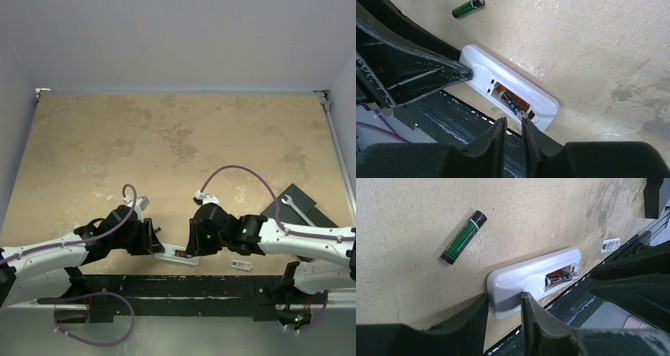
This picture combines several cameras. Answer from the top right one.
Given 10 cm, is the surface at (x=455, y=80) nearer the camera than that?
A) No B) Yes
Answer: A
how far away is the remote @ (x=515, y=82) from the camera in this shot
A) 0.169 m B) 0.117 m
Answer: A
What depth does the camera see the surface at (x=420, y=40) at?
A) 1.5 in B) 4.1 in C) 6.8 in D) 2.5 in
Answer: C
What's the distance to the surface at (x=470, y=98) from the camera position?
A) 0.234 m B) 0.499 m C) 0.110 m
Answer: A
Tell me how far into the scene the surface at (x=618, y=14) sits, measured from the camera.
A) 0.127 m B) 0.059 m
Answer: A
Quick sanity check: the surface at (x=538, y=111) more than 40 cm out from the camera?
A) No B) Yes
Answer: A
